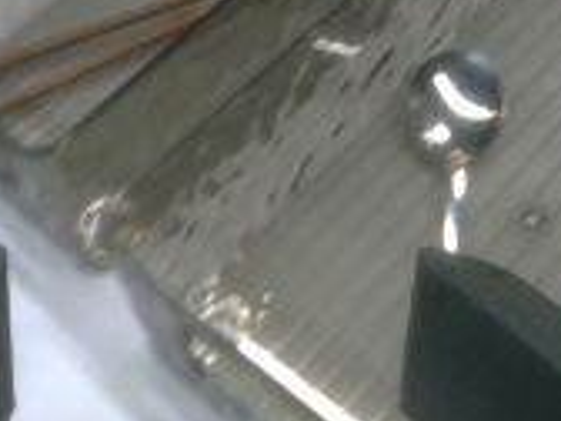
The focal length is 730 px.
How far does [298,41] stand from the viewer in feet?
0.791

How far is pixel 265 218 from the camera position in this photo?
0.288m

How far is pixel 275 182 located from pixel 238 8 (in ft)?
0.212

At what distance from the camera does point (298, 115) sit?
26.6cm

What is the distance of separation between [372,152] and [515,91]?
0.065 meters

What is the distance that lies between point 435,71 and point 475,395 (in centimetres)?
22.6

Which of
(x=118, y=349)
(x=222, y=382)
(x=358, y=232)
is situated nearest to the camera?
(x=222, y=382)

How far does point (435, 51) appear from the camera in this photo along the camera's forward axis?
13.06 inches

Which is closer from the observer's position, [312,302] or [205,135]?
[205,135]

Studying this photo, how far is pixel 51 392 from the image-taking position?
0.831ft

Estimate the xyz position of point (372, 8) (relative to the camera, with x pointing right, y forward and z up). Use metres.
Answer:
(0.030, 0.267, 0.070)

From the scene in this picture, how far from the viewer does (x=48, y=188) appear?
23.6 cm

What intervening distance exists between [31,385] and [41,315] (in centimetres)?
2.9

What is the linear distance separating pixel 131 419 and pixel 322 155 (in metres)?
0.126

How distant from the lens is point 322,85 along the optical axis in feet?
0.880

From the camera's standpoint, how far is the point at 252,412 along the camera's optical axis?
8.50 inches

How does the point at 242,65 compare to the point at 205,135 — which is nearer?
the point at 205,135

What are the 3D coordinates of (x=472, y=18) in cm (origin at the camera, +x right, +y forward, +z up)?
(8.2, 34.6, 8.4)

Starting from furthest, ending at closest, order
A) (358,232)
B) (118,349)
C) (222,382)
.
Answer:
(358,232)
(118,349)
(222,382)

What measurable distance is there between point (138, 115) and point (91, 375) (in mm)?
96

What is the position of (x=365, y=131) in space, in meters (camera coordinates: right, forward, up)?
(0.033, 0.314, 0.032)

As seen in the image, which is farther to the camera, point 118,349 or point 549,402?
point 118,349

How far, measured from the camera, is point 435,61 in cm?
30.4
